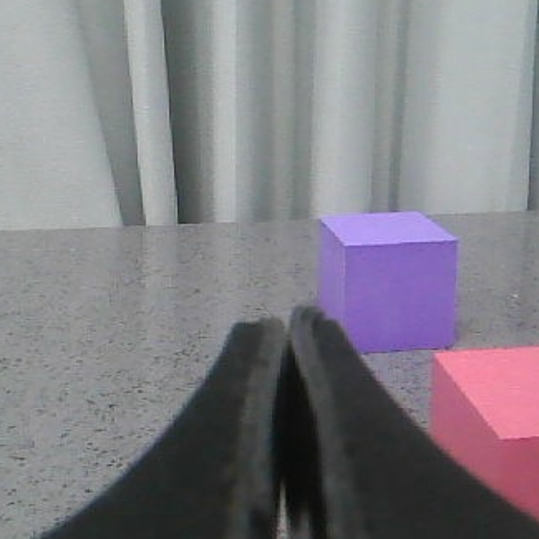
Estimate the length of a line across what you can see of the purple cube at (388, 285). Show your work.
Actual size ≈ 7.8 cm
Opposite edges: (388, 213), (388, 350)
Apparent size = 350 - 213 = 137 px
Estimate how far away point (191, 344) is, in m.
0.439
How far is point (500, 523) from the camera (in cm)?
6.6
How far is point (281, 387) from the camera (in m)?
0.104
